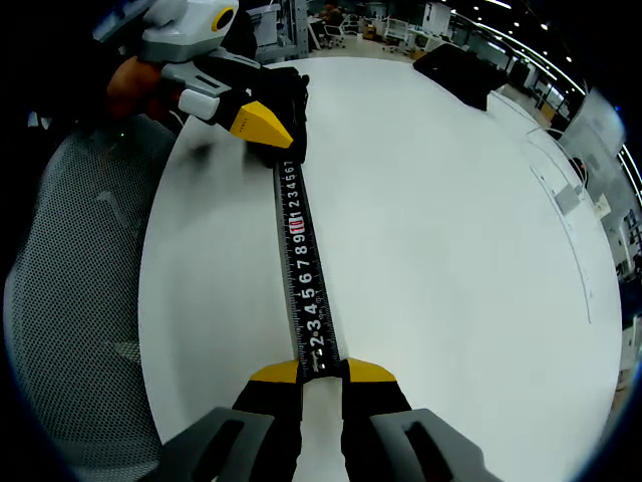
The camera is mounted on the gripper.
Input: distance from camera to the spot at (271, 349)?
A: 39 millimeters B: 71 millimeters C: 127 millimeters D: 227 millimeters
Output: C
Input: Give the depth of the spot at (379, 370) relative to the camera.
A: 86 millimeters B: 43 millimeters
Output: A
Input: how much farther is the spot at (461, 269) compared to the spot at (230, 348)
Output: 20 millimeters
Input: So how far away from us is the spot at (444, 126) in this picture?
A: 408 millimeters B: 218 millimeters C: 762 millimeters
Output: B
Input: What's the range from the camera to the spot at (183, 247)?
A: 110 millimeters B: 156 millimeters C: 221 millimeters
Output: B
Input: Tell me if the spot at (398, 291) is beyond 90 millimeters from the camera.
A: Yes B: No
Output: A
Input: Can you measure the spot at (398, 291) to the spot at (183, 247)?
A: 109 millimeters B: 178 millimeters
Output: B
